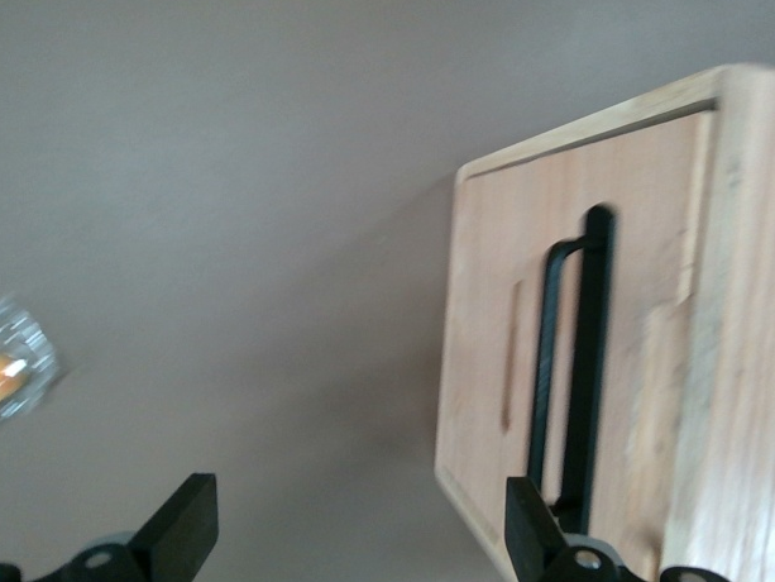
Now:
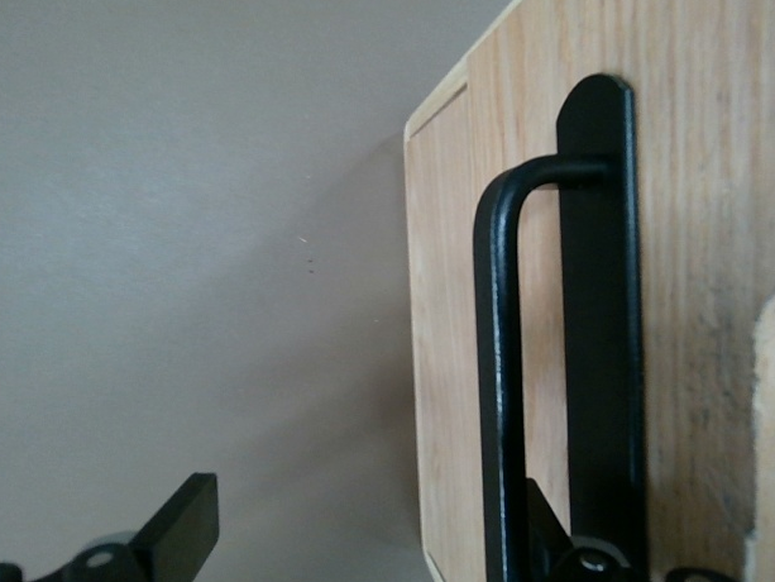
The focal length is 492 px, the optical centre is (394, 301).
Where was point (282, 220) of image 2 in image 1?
[363, 220]
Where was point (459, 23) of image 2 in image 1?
[499, 93]
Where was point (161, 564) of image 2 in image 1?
on the gripper
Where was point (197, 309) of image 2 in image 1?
[300, 275]
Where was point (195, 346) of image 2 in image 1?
[295, 300]
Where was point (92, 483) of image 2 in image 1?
[217, 387]
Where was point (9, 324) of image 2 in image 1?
[178, 271]
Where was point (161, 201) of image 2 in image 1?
[285, 198]
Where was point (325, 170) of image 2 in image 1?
[396, 187]
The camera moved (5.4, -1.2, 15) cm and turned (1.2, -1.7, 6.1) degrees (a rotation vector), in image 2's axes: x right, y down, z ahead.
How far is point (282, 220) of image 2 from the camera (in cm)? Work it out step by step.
In image 1: (363, 220)
Lens distortion: small
Corrected for the turn = (363, 220) rotated by (-1.2, 1.7, -6.1) degrees = (370, 234)
Shift in x = 370 - 282 = 88 px
Pixels from centre = 370 - 394 = -24 px
Depth = (focal length * move right - pixels from centre * move ahead) / shift = (492 * 5.4 - (-24) * 15) / 88 = (2656.8 - (-360)) / 88 = 3016.8 / 88 = 34.3 cm
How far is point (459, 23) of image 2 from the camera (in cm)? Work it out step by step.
In image 1: (499, 93)
Lens distortion: small
Corrected for the turn = (499, 93) rotated by (-1.2, 1.7, -6.1) degrees = (491, 93)
Shift in y = 93 - 23 = 70 px
Pixels from centre = 93 - 301 = -208 px
Depth = (focal length * move down - pixels from centre * move ahead) / shift = (492 * (-1.2) - (-208) * 15) / 70 = (-590.4 - (-3120)) / 70 = 2529.6 / 70 = 36.1 cm
